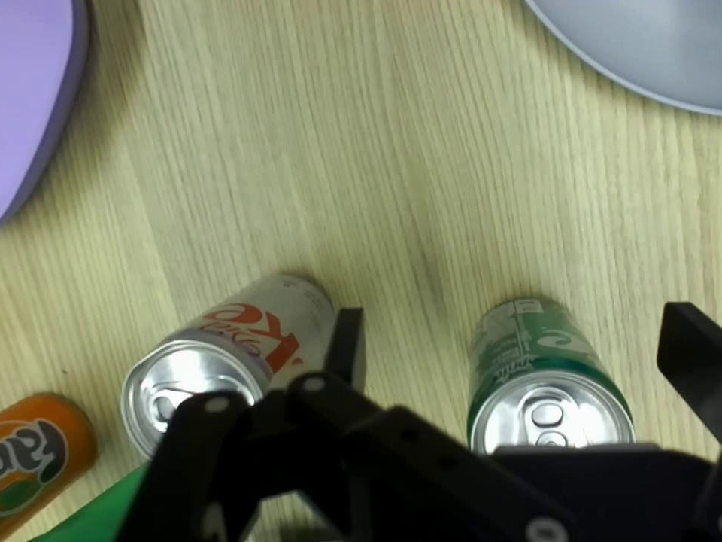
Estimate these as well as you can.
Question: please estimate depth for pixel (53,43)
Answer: I'd say 29.5 centimetres.

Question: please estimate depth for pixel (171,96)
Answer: I'd say 29.3 centimetres.

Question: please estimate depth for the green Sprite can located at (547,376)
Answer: I'd say 17.6 centimetres.

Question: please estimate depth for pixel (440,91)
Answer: I'd say 26.5 centimetres.

